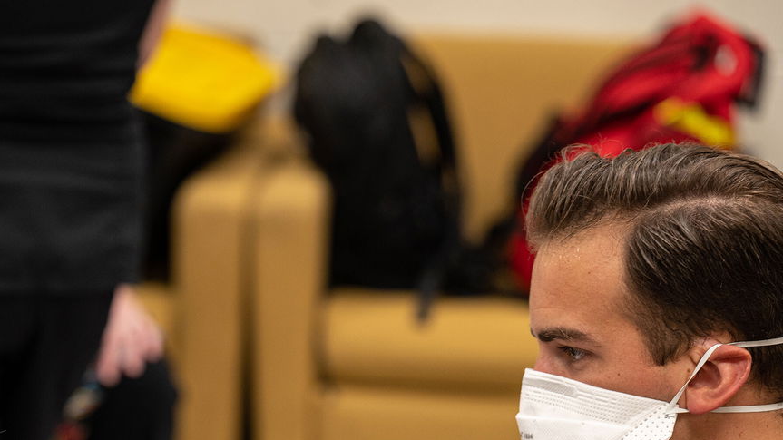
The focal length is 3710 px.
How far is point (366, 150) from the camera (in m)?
4.921
